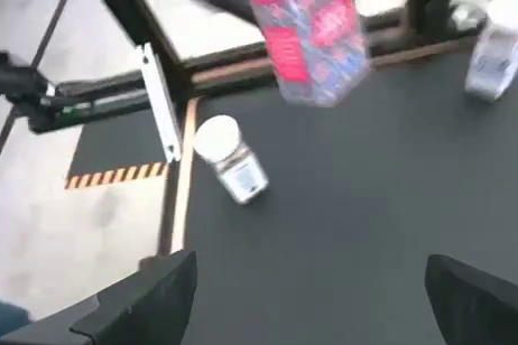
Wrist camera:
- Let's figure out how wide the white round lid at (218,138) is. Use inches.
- 1.9 inches
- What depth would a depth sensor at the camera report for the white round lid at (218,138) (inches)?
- 14.5 inches
